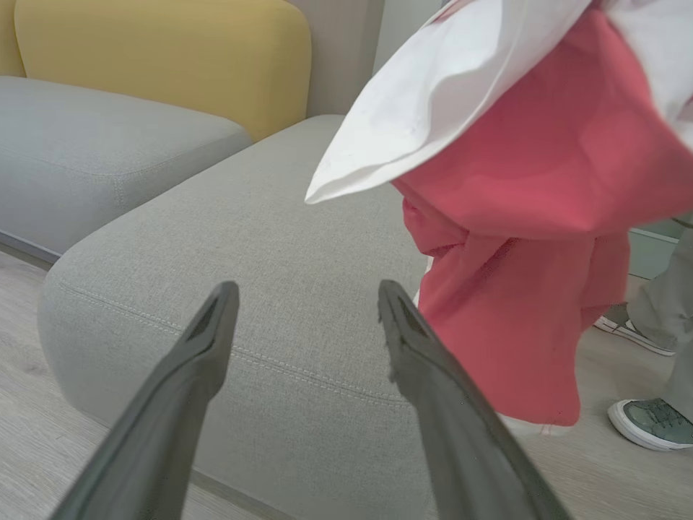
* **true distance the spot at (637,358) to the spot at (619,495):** 18.5 in.
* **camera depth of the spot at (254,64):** 39.3 in.
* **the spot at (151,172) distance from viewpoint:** 27.9 in.
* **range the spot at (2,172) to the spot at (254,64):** 27.6 in.
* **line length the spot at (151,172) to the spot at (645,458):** 46.7 in.
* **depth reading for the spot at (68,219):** 27.4 in.
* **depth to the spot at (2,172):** 27.8 in.
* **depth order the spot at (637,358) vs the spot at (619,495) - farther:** The spot at (637,358).
